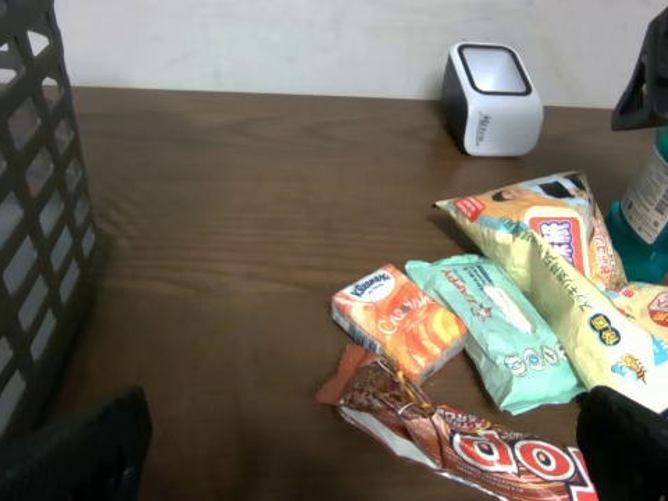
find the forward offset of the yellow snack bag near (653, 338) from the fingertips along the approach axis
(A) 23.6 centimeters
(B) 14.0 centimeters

B

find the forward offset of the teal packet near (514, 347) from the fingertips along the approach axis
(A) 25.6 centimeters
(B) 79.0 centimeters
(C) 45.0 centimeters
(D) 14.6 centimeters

D

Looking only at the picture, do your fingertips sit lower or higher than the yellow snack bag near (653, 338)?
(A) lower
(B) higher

A

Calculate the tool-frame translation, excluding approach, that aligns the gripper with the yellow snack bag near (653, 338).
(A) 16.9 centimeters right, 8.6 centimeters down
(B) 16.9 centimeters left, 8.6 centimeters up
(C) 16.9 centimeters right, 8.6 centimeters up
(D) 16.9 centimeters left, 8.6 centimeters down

A

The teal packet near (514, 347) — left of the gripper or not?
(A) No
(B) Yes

A

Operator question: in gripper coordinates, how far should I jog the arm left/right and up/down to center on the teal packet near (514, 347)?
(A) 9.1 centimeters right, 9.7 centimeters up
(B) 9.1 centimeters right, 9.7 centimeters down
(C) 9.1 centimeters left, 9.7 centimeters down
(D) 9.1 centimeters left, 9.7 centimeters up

B

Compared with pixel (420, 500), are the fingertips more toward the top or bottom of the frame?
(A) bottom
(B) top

B

